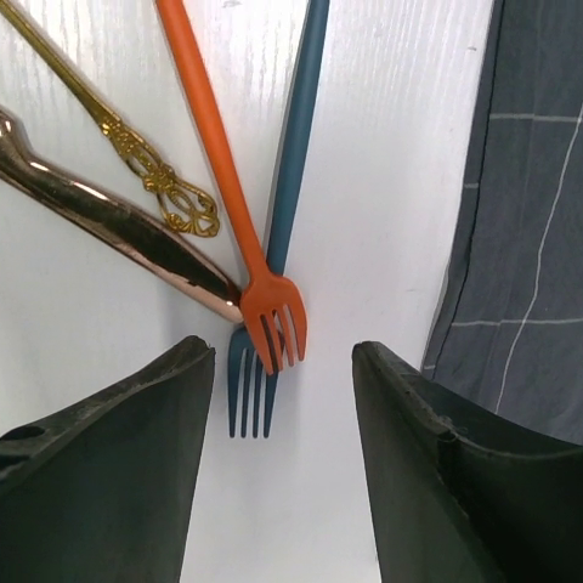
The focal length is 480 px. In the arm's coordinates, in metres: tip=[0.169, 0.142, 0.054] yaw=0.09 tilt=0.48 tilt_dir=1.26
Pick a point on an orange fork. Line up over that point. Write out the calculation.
Orange fork: pixel (272, 304)
Going straight down, the gripper lands at: (265, 300)
Gap right in the image ≈ 0.003 m
Gap up in the image ≈ -0.002 m
Image right, in the arm's axes = (cos(yaw), sin(yaw)) = (cos(0.09), sin(0.09)) = (0.996, 0.090)
Image up, in the arm's axes = (-sin(yaw), cos(yaw)) = (-0.090, 0.996)
Move = gap right × image right + gap up × image up = 0.003 × (0.996, 0.090) + (-0.002) × (-0.090, 0.996) = (0.003, -0.002) m
Goal = tip + move = (0.169, 0.142) + (0.003, -0.002) = (0.172, 0.140) m
Distance to move = √(0.003² + (-0.002)²) = 0.004 m
Already lined up (within 0.02 m)? 0.004 < 0.02, so yes
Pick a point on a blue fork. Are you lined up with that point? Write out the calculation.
Blue fork: pixel (296, 130)
Going straight down, the gripper lands at: (265, 300)
Gap right in the image ≈ 0.013 m
Gap up in the image ≈ 0.059 m
Image right, in the arm's axes = (cos(yaw), sin(yaw)) = (cos(0.09), sin(0.09)) = (0.996, 0.090)
Image up, in the arm's axes = (-sin(yaw), cos(yaw)) = (-0.090, 0.996)
Move = gap right × image right + gap up × image up = 0.013 × (0.996, 0.090) + 0.059 × (-0.090, 0.996) = (0.008, 0.060) m
Goal = tip + move = (0.169, 0.142) + (0.008, 0.060) = (0.177, 0.202) m
Distance to move = √(0.008² + 0.060²) = 0.061 m
Lined up (within 0.02 m)? 0.061 ≥ 0.02, so no
